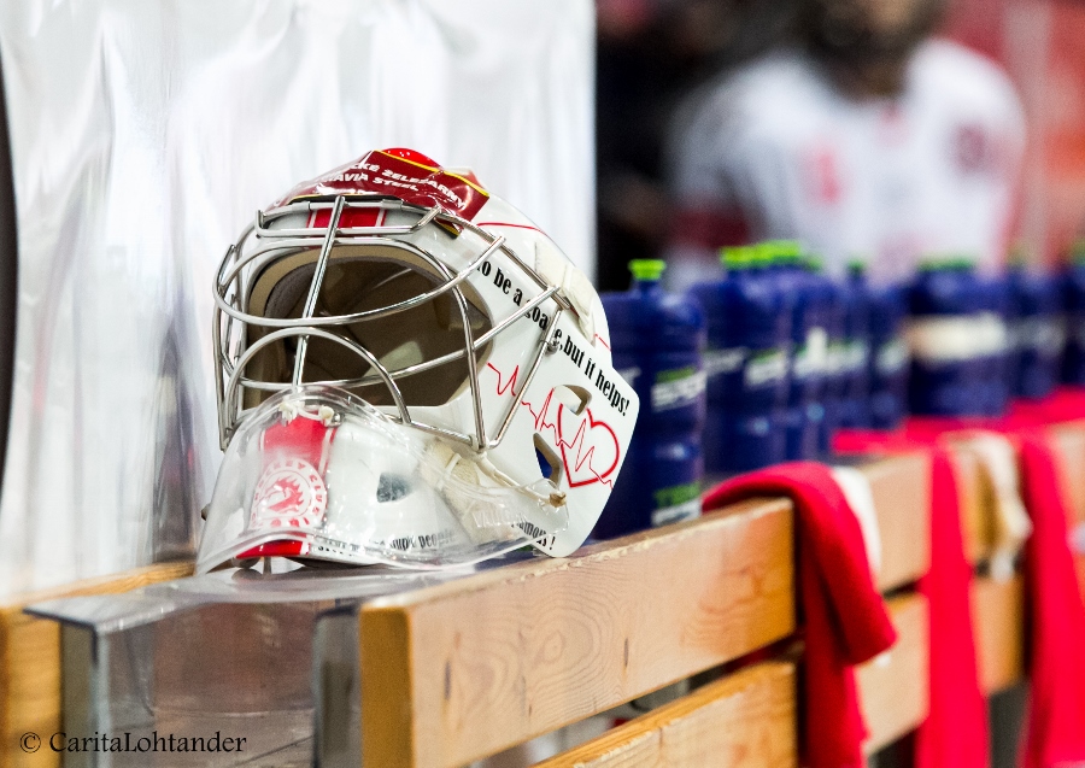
Find the distance between the metal cage on mask at column 326, row 326 and the camera. Use feet. Answer in JSON. -> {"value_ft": 4.4}
What's the depth of the goalie mask at column 408, row 377 in this frame, in feet? Answer in JSON. -> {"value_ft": 4.5}
Compare the white hockey jersey with the surface at column 543, row 254: which one is closer to the camera? Answer in JSON. -> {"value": "surface at column 543, row 254"}
How far does the camera sit from the blue plastic water bottle at column 663, row 399, in feet? Answer in JSON. -> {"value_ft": 4.9}
Based on this photo, what's the distance between the metal cage on mask at column 326, row 326 and the blue plastic water bottle at column 663, row 399, in feet? Answer in JSON. -> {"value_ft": 1.0}
Estimate depth: the surface at column 281, row 240. Use feet. Answer in JSON. -> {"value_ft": 4.1}
